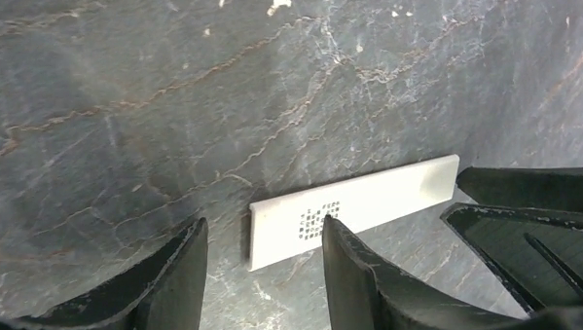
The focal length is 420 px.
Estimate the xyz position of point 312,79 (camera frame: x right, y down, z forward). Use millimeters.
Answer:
(8, -34, 168)

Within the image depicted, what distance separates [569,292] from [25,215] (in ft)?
0.728

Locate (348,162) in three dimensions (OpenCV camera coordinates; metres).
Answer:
(0.026, -0.001, 0.195)

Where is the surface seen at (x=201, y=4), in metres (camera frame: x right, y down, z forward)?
(-0.028, -0.050, 0.129)

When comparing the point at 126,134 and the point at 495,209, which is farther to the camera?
the point at 495,209

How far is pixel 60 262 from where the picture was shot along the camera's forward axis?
0.395ft

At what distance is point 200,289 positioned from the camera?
12.7 cm

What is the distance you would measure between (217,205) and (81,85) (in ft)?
0.206

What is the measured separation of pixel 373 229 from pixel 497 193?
0.088m

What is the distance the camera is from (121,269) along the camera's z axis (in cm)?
13.4

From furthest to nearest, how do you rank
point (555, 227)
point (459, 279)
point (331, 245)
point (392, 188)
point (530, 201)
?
point (459, 279) → point (530, 201) → point (392, 188) → point (555, 227) → point (331, 245)

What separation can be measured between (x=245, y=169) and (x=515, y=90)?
8.66 inches

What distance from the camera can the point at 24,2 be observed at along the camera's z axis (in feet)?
0.325

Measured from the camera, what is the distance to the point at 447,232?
28.0 cm

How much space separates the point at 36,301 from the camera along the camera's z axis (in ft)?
0.389

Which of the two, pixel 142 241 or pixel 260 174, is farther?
pixel 260 174

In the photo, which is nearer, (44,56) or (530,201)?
(44,56)

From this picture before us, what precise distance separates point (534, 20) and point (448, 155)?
0.113 metres

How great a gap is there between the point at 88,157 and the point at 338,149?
0.347 feet

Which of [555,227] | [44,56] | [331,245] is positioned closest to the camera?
[44,56]

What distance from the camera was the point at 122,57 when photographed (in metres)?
0.118

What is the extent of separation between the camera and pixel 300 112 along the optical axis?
0.549ft

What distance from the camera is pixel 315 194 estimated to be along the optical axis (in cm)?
18.0
